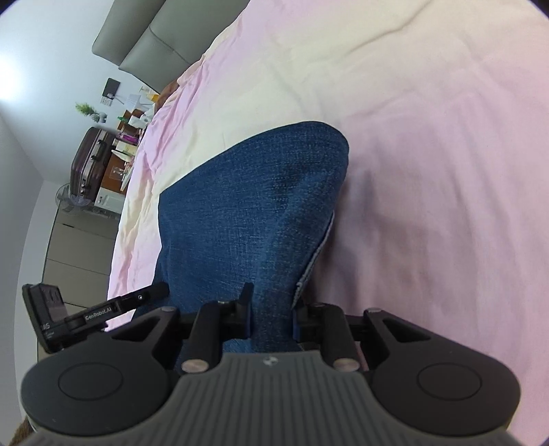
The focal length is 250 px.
(1) The point at (x=74, y=302) and the point at (x=377, y=37): which of them is farther from the lens?
Solution: The point at (x=74, y=302).
(2) The point at (x=286, y=74) and the point at (x=331, y=77): which of them is farther from the lens?
Solution: The point at (x=286, y=74).
(3) The point at (x=318, y=235) and the point at (x=328, y=77): which of them is farther from the lens?
Solution: The point at (x=328, y=77).
(4) Along the viewing direction, how far away is the point at (x=331, y=347)?
Solution: 6.6cm.
(5) Please compute the straight-line distance between the point at (x=74, y=302) and the point at (x=286, y=74).
Solution: 303.6cm.
(6) Determine the distance from the point at (x=331, y=77) to the point at (x=331, y=347).
Solution: 23.1cm.
